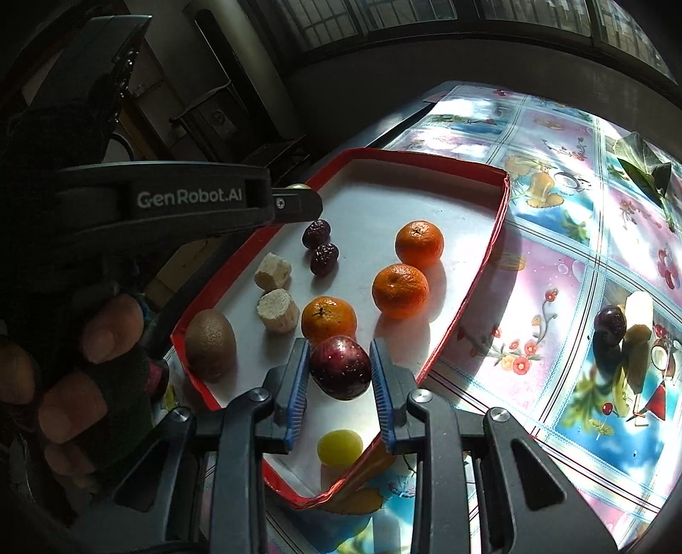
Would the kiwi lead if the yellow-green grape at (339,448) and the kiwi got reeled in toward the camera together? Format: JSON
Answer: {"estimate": "no"}
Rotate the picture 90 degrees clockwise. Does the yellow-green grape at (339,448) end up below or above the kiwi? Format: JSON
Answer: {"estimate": "below"}
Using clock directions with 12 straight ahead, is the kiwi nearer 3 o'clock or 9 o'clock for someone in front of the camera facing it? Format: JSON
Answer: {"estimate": "3 o'clock"}
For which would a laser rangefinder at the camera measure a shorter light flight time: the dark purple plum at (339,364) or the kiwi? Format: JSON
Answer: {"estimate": "the dark purple plum"}
